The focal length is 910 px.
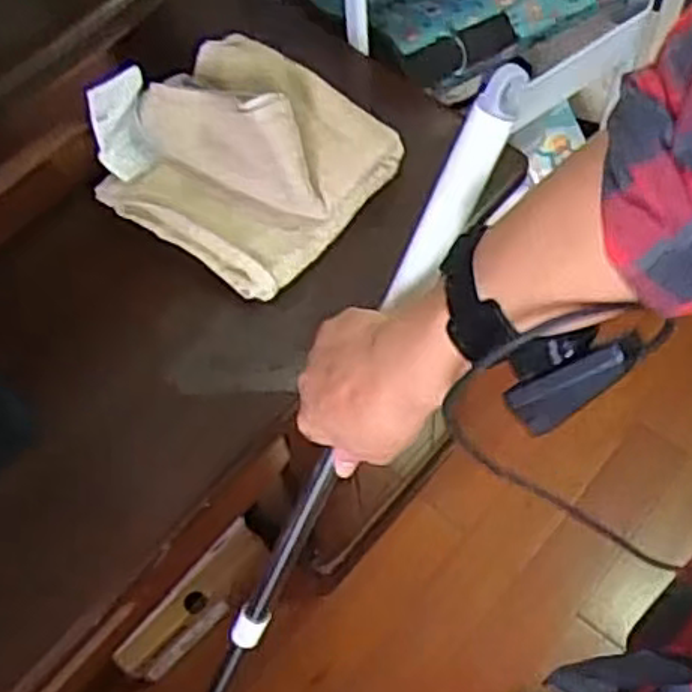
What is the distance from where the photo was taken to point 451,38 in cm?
93.6

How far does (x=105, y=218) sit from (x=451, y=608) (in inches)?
30.53

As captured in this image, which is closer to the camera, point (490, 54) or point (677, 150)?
point (677, 150)

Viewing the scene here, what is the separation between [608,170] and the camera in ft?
1.071

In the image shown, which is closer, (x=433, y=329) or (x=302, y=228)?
(x=433, y=329)

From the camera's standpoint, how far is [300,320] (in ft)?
2.334

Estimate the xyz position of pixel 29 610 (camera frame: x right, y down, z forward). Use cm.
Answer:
(-21.9, 18.4, 64.1)

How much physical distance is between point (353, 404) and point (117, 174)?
1.175 ft

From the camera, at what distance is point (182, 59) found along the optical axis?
0.831 meters

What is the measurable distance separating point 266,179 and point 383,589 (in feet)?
2.213

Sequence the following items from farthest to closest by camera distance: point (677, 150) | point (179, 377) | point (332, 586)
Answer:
point (332, 586) > point (179, 377) > point (677, 150)

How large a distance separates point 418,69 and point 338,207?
11.41 inches

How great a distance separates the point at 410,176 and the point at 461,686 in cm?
72.4

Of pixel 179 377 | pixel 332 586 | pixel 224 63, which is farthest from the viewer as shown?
pixel 332 586

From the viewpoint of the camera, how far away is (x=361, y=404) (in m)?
0.505

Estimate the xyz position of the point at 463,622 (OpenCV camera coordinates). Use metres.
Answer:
(0.167, 0.394, 1.268)

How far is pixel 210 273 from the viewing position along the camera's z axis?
0.726m

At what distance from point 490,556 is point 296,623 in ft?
1.014

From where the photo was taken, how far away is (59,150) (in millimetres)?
718

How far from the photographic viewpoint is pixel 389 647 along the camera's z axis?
47.74 inches

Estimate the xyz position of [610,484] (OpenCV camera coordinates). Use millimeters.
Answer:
(394, 206, 1318)

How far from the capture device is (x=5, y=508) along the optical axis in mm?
636

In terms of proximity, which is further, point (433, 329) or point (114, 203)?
point (114, 203)
